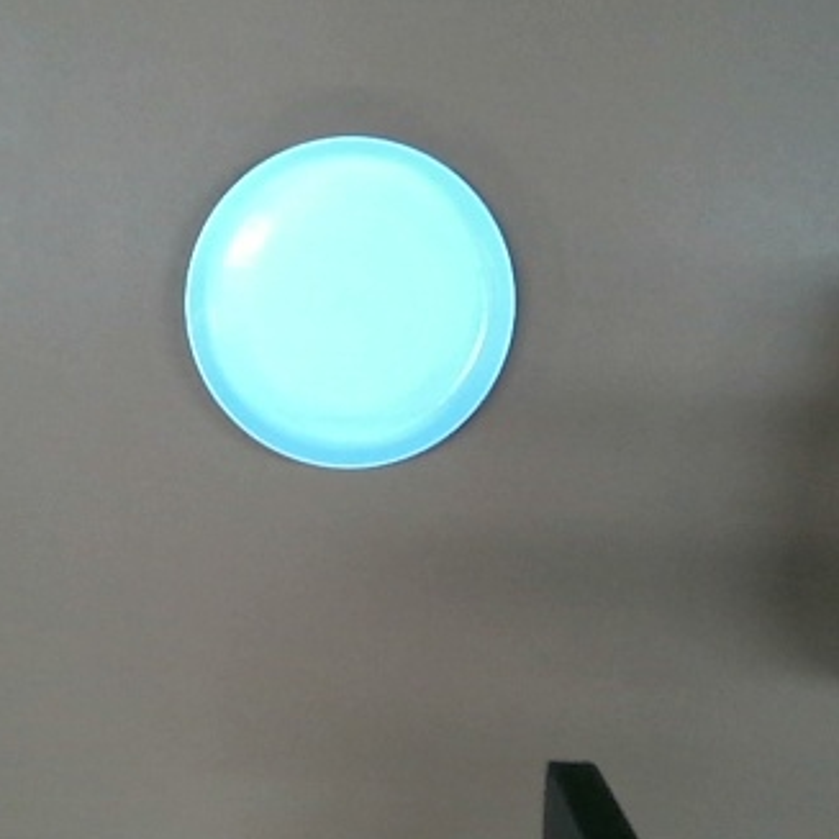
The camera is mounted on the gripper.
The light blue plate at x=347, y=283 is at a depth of 57.4 centimeters.
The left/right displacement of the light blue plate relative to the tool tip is 2.9 centimeters to the right.
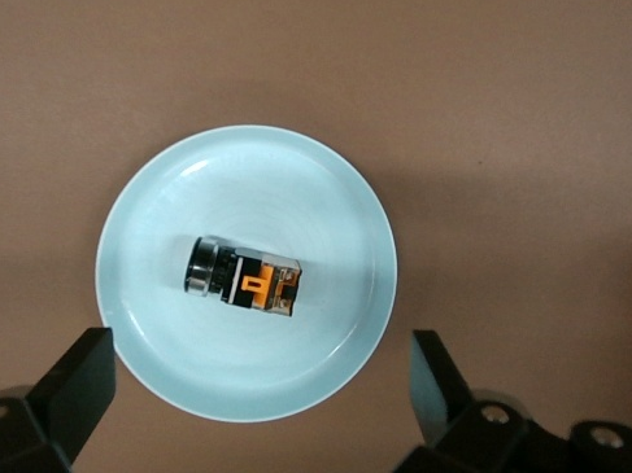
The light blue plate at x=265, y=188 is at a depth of 32.5 centimeters.
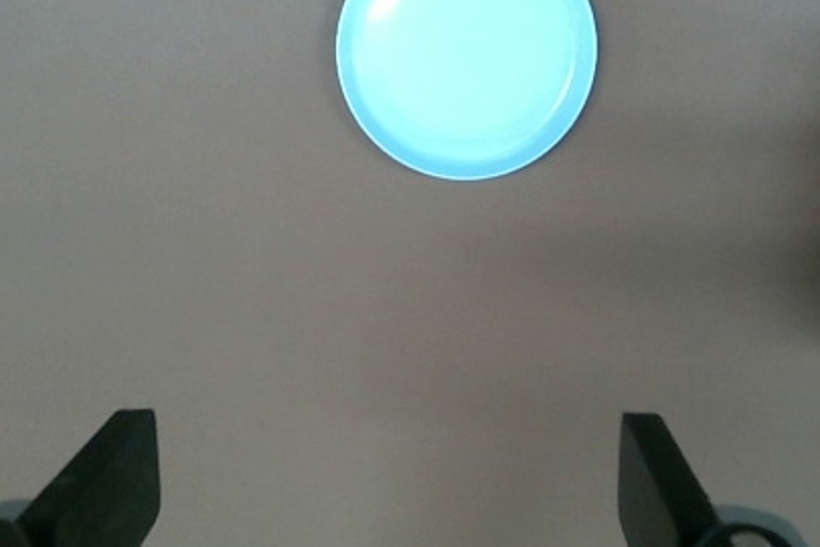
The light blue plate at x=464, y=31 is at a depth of 57.3 centimeters.
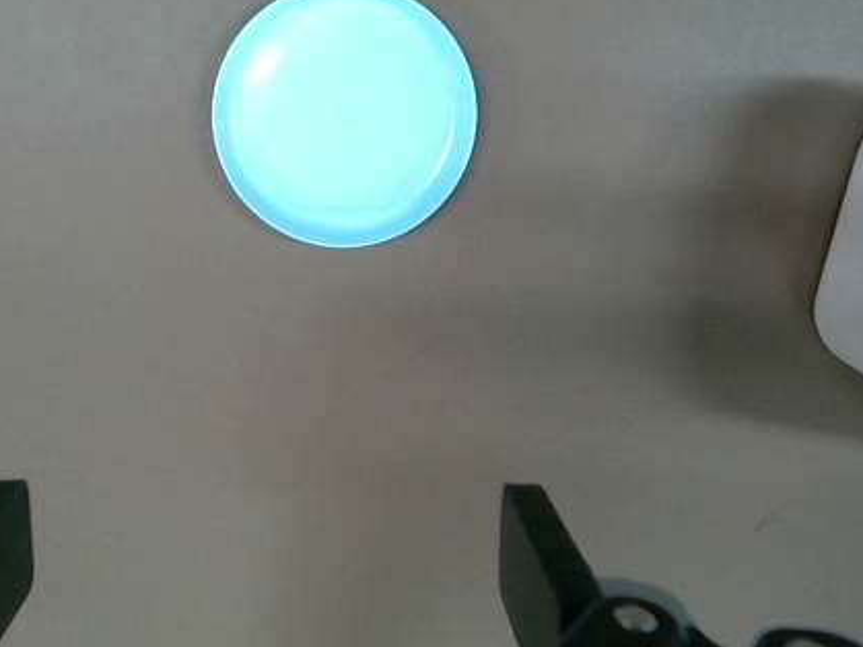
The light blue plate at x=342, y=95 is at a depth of 57.4 centimeters.
